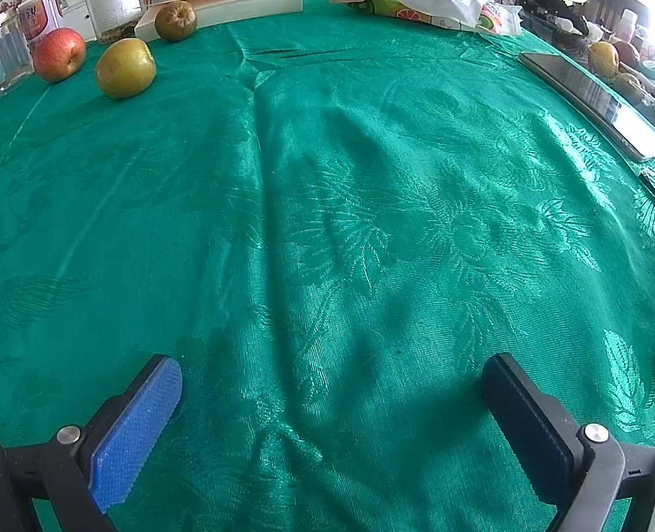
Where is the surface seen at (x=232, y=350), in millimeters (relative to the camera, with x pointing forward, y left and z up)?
(119, 33, -30)

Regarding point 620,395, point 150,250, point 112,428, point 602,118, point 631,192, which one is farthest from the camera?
point 602,118

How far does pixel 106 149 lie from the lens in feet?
0.633

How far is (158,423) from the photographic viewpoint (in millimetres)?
90

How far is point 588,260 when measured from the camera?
5.42 inches

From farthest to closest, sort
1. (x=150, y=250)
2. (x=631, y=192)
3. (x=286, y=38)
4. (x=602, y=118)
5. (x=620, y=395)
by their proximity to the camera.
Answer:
(x=286, y=38) → (x=602, y=118) → (x=631, y=192) → (x=150, y=250) → (x=620, y=395)

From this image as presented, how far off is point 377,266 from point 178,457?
3.99 inches

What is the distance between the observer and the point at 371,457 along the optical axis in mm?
98

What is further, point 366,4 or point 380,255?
point 366,4

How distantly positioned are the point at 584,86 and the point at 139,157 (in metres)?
0.379

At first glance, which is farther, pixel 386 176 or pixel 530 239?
pixel 386 176

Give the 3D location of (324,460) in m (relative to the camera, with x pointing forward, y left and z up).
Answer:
(0.098, 0.001, -0.060)

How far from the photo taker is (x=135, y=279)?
0.446 feet

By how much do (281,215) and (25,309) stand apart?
138 mm

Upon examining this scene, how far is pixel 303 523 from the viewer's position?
0.086 meters

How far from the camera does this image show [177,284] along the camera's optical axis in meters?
0.135

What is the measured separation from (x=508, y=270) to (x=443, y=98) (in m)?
0.142

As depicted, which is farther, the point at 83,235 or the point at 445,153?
the point at 445,153

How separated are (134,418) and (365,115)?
7.62 inches

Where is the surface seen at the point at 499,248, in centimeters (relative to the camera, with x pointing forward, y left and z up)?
(14.3, -7.5, 0.7)

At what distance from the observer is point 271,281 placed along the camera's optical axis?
13.5 cm

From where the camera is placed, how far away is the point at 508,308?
4.94 inches

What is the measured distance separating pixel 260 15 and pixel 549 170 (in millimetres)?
361
